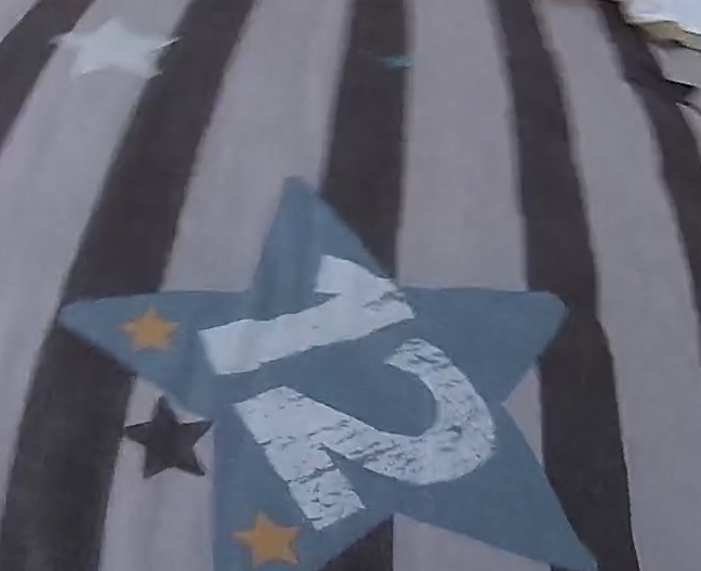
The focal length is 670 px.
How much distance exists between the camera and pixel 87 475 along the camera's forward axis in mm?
215

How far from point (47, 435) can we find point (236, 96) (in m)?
0.201

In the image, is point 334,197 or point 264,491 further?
point 334,197

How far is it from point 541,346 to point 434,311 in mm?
49

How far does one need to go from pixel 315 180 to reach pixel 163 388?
126 mm

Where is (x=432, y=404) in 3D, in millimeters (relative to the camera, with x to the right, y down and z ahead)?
(32, 46, 253)

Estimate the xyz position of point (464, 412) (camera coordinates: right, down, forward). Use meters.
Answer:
(0.045, 0.049, 0.254)

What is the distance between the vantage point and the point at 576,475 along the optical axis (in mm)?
245

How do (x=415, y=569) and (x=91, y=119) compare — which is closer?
(x=415, y=569)

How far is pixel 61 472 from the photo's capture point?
0.214 m

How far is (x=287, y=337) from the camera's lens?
0.260m

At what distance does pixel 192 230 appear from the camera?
28.5cm

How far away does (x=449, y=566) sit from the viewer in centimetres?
21.7

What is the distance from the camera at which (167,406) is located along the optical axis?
0.772ft

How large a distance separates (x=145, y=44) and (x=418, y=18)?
0.578ft

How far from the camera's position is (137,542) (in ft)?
0.670

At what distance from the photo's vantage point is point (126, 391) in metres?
0.236

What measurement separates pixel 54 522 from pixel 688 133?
1.429 ft

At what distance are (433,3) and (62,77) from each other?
0.821 feet

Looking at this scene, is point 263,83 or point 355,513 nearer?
point 355,513

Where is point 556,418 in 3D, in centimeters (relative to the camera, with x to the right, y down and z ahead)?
(8.4, 5.3, 25.9)
